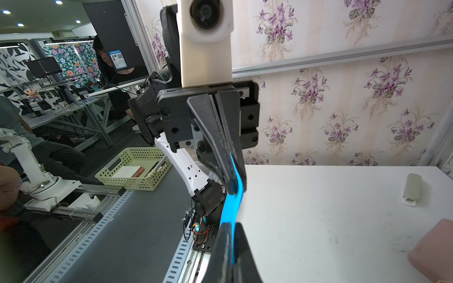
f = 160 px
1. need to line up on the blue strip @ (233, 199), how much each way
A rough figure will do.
0.00 m right and 0.01 m up
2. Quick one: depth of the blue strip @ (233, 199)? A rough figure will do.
approximately 0.10 m
